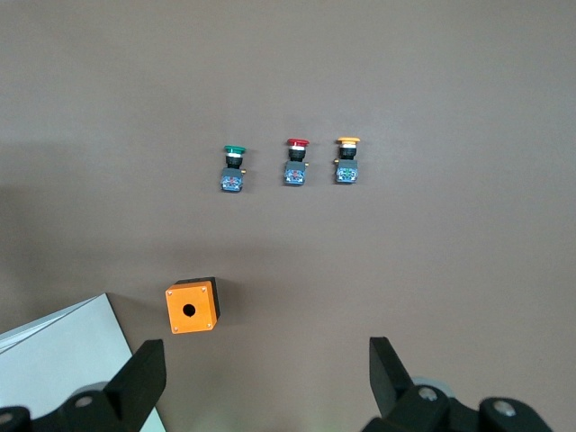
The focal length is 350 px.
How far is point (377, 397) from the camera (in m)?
0.13
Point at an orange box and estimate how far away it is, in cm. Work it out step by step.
Pixel: (193, 297)
Edges: (168, 308), (218, 302)
Apparent span = √((218 - 168)² + (308 - 302)²) = 50 px
Physical span ≈ 8.5 cm
Distance from the camera = focal length × physical span / apparent span = 350 × 8.5 / 50 = 59.5 cm
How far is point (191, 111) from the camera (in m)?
0.62
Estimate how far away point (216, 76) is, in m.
0.61
